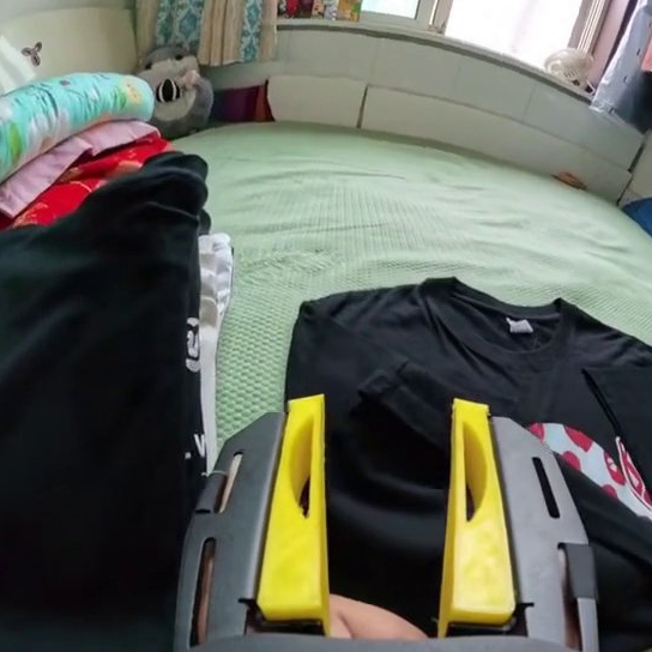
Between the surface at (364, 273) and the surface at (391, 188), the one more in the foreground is the surface at (364, 273).
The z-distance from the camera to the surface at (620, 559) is 13 centimetres.
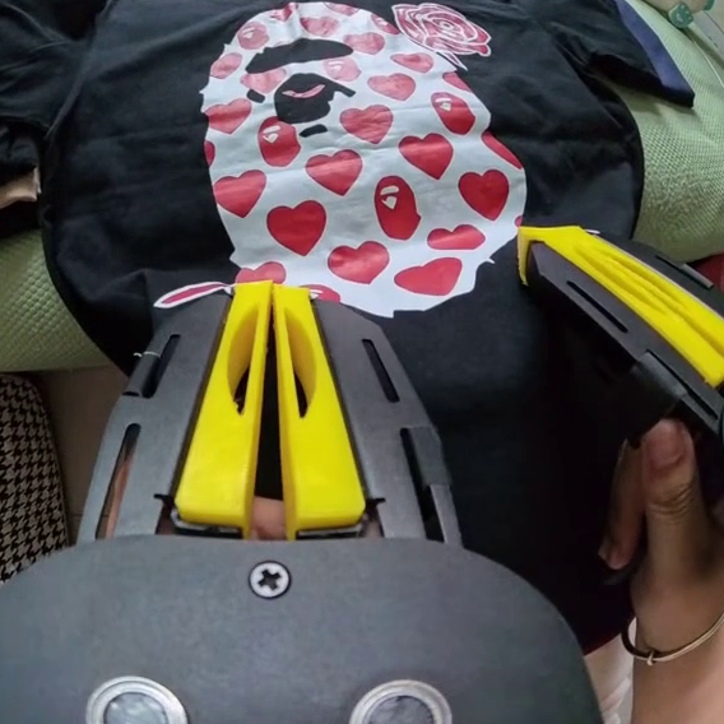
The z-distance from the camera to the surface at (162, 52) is 22 centimetres.
